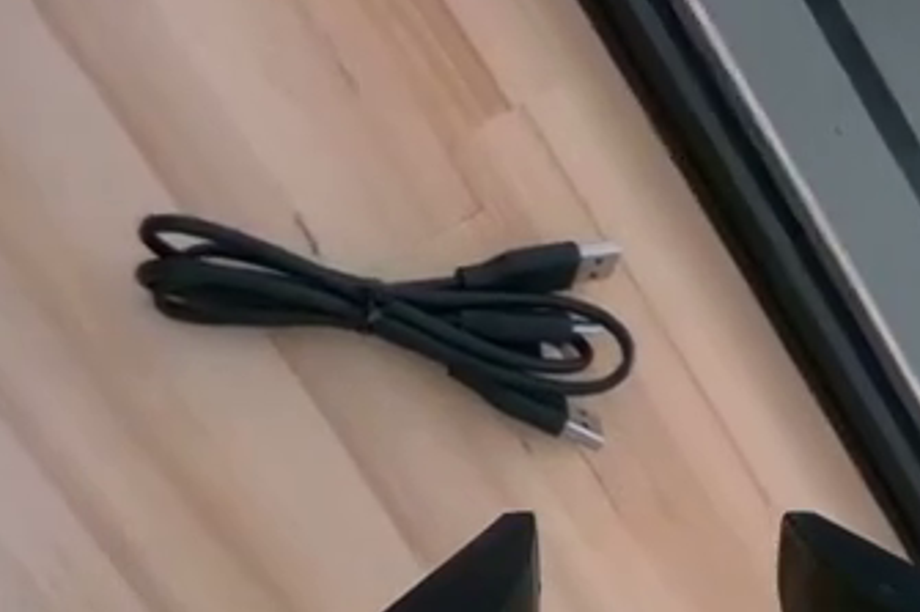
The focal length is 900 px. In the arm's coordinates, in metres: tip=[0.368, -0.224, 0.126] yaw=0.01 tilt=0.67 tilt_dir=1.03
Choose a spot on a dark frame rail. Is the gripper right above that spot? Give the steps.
Dark frame rail: at (784, 251)
Spot straight below the gripper: (433, 560)
Gap right in the picture ≈ 0.098 m
Gap up in the picture ≈ 0.090 m
Picture right, in the arm's axes = (cos(yaw), sin(yaw)) = (cos(0.01), sin(0.01)) = (1.000, 0.010)
Picture up, in the arm's axes = (-sin(yaw), cos(yaw)) = (-0.010, 1.000)
Move = gap right × picture right + gap up × picture up = 0.098 × (1.000, 0.010) + 0.090 × (-0.010, 1.000) = (0.097, 0.091) m
Target = tip + move = (0.368, -0.224) + (0.097, 0.091) = (0.465, -0.133) m
Length of the move = √(0.097² + 0.091²) = 0.133 m
Lined up (within 0.02 m)? 0.133 ≥ 0.02, so no
